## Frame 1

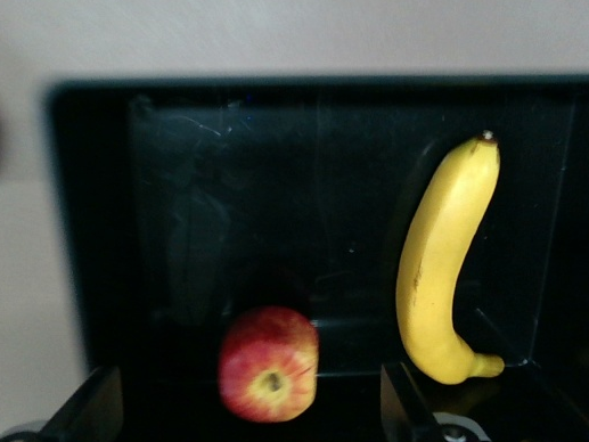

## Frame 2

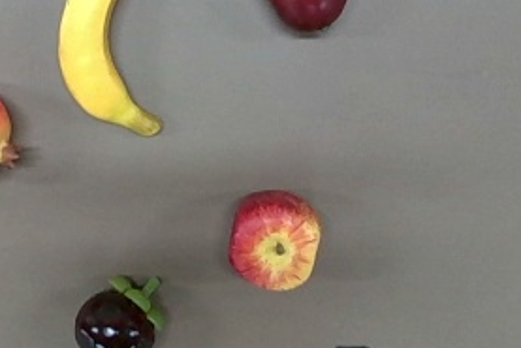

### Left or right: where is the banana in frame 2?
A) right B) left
B) left

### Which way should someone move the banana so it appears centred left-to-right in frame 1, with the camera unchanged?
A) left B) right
A) left

